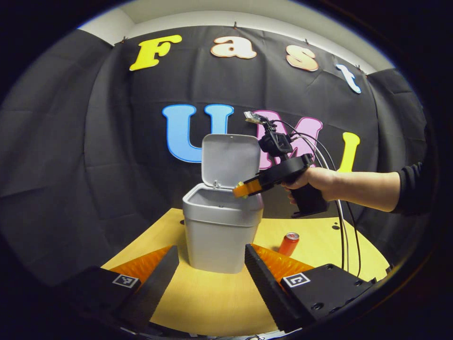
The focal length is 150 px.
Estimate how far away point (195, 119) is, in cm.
64.6
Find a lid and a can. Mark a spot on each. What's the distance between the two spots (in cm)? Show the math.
Lid: at (229, 150), depth ~ 47.2 cm
Can: at (292, 237), depth ~ 44.7 cm
Offset in the image plane ~ 42.2 cm
Depth offset = 47.2 - 44.7 = 2.5 cm
Straight-line distance = sqrt(offset in the image plane**2 + depth offset**2) = sqrt(42.2**2 + 2.5**2) = 42.3 cm
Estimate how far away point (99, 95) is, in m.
0.495
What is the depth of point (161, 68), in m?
0.563
